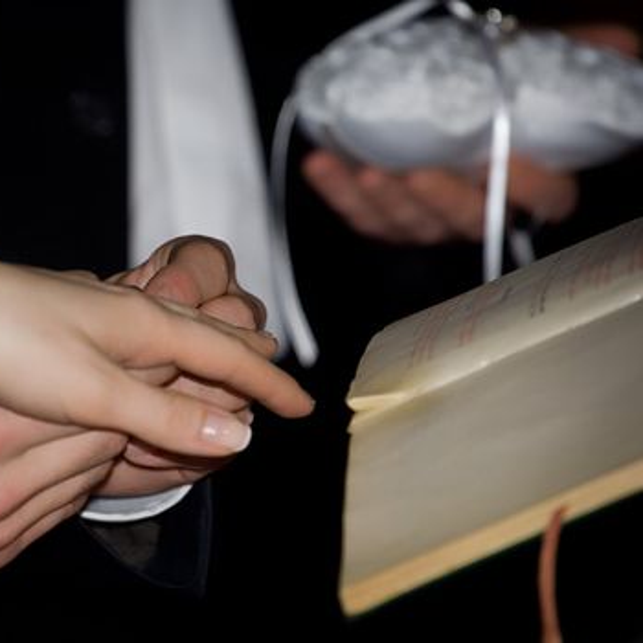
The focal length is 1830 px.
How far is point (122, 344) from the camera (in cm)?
64.5
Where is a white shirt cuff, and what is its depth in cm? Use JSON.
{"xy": [133, 506], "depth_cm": 82.1}
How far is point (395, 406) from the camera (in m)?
0.66
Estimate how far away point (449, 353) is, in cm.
66.6
